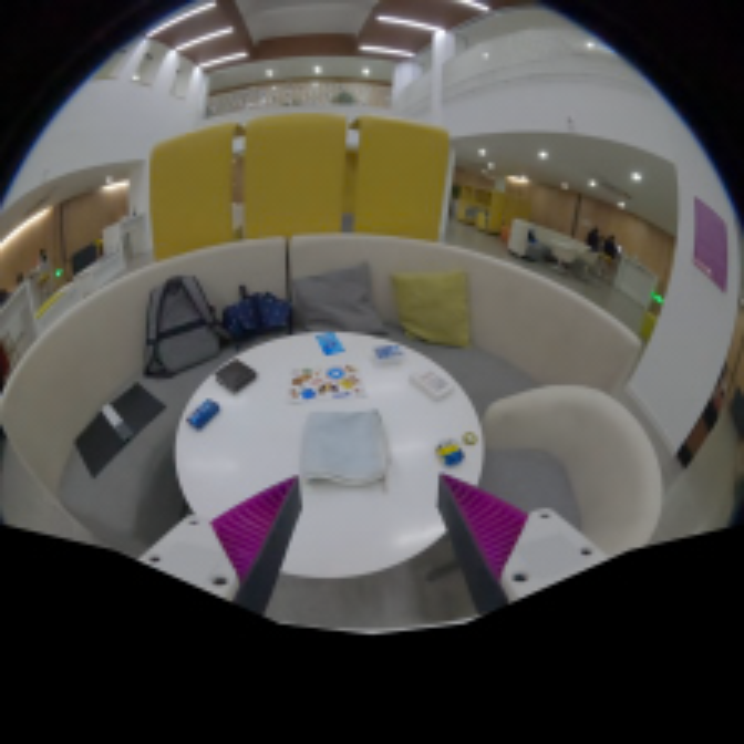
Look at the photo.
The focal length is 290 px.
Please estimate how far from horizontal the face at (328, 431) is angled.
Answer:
3°
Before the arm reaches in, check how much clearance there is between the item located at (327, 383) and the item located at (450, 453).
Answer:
0.26 m
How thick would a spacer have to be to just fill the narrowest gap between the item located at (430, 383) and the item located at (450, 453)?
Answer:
0.17 m
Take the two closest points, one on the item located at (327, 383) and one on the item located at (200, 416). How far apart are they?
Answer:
0.20 m
